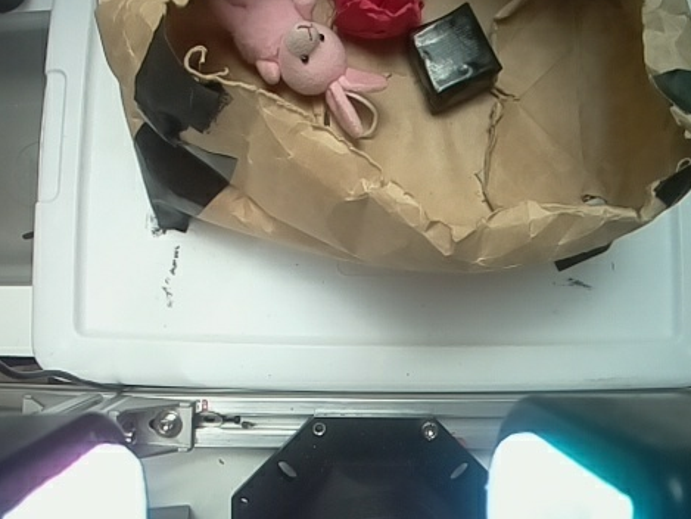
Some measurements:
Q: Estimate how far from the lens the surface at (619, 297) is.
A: It's about 0.30 m away.
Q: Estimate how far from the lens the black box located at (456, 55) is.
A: It's about 0.28 m away.
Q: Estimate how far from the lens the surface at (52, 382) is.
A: It's about 0.27 m away.
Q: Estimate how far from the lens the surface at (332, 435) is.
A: It's about 0.24 m away.
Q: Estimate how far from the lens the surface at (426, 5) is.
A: It's about 0.30 m away.
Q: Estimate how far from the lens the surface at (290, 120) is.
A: It's about 0.16 m away.
